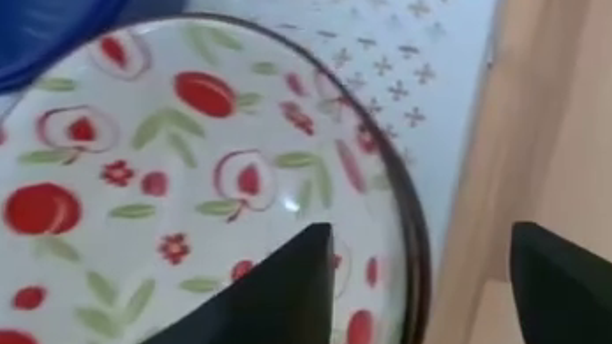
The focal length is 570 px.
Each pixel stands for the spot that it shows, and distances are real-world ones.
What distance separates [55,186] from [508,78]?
0.269m

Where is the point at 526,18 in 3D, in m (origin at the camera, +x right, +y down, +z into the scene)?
(0.138, -0.096, 0.340)

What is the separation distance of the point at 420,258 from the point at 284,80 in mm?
53

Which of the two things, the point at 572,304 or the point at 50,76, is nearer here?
the point at 572,304

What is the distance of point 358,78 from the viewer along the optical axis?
0.206 metres

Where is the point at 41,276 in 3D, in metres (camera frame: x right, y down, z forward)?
(-0.068, 0.027, 0.158)

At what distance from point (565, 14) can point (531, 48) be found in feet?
0.097

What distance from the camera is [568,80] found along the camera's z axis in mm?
328

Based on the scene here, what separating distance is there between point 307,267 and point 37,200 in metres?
0.098

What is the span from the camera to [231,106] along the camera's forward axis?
0.145 m

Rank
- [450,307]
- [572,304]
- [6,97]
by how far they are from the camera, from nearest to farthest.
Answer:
[572,304] → [6,97] → [450,307]

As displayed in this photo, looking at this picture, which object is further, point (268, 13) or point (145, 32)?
point (268, 13)

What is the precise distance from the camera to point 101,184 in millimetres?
158

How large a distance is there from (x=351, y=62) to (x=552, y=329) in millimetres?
141

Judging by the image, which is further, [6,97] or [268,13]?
[6,97]

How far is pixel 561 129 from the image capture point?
0.326m

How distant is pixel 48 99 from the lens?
14.7cm

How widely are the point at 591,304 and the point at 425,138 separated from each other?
0.424 feet

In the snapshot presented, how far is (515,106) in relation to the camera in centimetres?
33.5

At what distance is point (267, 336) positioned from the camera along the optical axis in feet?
0.219

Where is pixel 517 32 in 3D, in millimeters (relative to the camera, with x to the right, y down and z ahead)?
(132, -87, 340)

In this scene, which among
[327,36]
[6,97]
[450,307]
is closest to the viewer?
[327,36]

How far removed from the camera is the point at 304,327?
81mm
